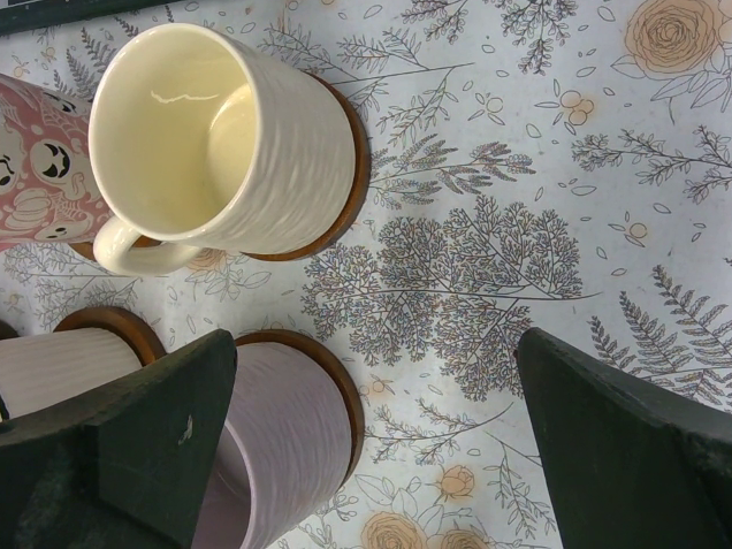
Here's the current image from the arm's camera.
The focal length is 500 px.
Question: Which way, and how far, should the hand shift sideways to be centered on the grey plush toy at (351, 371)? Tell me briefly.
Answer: I don't see the grey plush toy anywhere in the frame.

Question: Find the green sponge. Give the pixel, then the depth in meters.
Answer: I can't see the green sponge here.

